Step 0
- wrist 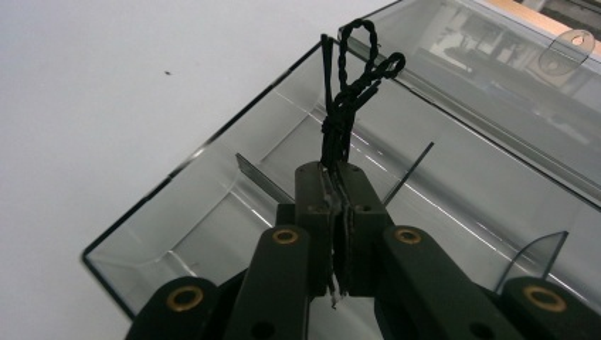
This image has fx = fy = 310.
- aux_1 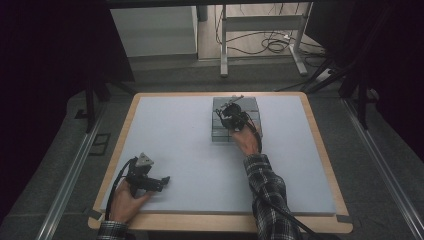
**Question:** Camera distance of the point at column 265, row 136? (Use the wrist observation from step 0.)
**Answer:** 14.2 centimetres

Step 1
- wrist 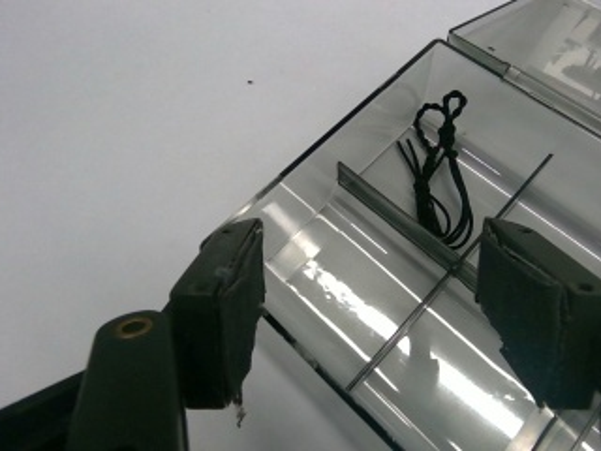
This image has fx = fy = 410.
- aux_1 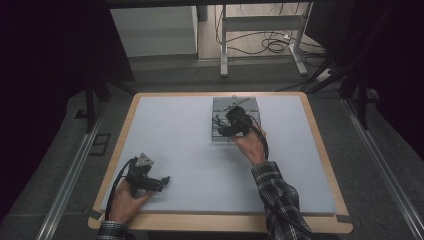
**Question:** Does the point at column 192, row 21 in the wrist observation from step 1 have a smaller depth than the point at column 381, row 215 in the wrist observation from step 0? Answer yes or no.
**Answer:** no

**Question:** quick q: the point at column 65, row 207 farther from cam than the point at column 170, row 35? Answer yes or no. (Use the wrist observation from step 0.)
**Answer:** no

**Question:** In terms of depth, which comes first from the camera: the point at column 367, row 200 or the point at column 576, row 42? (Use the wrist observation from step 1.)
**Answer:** the point at column 367, row 200

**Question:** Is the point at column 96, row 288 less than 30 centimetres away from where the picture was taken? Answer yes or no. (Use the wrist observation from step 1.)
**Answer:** yes

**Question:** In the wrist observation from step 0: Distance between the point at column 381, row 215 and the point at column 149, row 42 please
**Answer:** 18.2 centimetres

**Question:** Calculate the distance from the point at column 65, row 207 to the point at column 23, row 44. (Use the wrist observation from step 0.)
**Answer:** 11.6 centimetres

